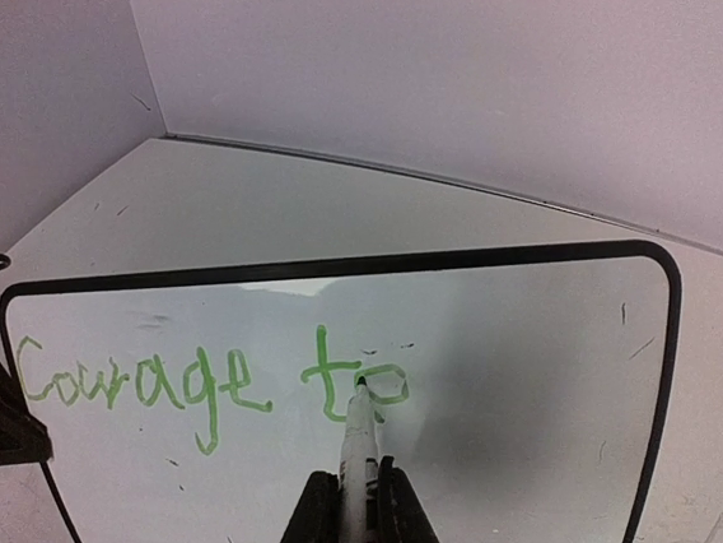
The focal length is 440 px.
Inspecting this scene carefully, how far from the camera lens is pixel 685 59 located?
326 millimetres

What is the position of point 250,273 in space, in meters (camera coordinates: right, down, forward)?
(-0.037, 0.001, 0.143)

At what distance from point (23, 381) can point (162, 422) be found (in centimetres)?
7.7

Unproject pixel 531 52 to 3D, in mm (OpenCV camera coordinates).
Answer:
(184, -234, 409)

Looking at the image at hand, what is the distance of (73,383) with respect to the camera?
0.156m

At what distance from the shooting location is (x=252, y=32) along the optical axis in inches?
21.49

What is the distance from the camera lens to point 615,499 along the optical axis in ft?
0.491

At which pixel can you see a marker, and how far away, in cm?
(362, 453), 10.0 cm

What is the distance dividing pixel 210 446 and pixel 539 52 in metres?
0.466

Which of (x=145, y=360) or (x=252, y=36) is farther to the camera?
(x=252, y=36)

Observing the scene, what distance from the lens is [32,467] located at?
28.1 centimetres

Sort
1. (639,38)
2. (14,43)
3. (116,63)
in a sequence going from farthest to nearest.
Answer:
(116,63) > (14,43) > (639,38)

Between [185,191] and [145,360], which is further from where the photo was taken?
[185,191]

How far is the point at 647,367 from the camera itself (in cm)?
14.0

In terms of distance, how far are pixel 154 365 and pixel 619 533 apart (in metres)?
0.214

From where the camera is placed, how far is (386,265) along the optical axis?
14.0cm

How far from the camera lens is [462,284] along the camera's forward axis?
0.140 m

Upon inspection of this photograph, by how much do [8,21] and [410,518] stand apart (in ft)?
2.436
